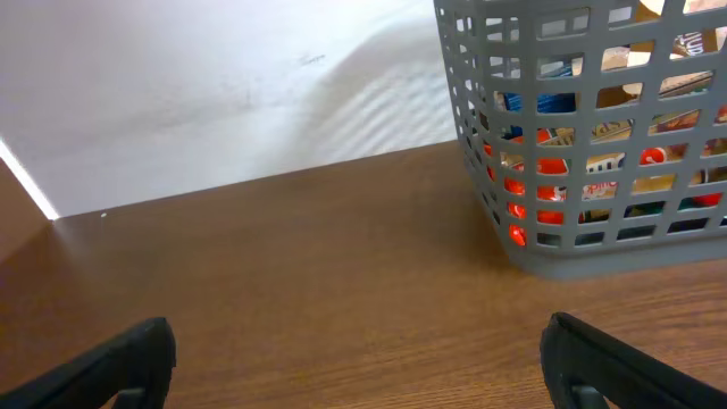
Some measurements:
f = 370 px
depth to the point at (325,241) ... 44.0 cm
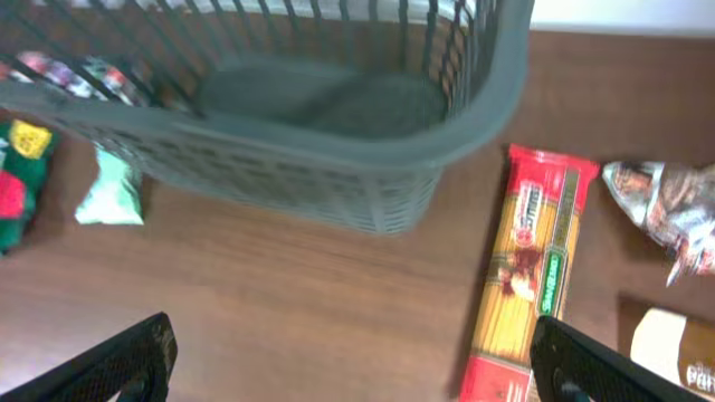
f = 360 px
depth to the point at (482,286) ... 41.1 cm
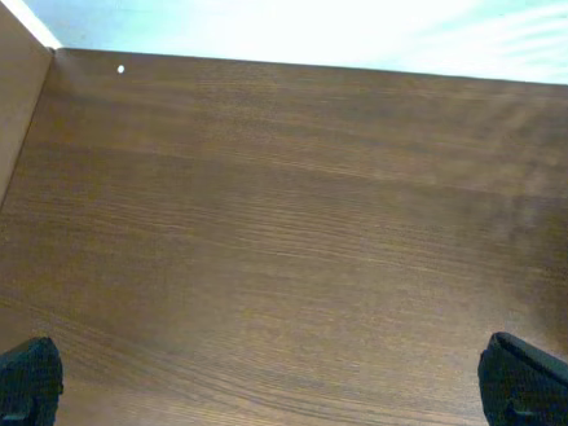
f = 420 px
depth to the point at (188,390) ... 45.1 cm
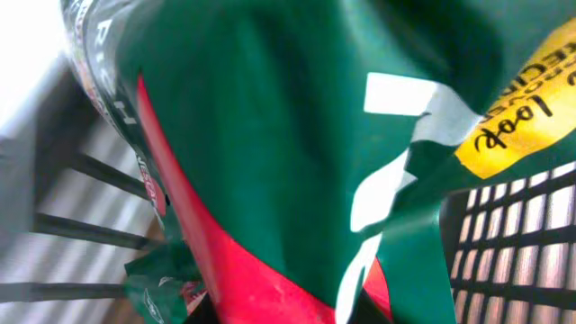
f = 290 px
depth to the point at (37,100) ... 14.6 cm
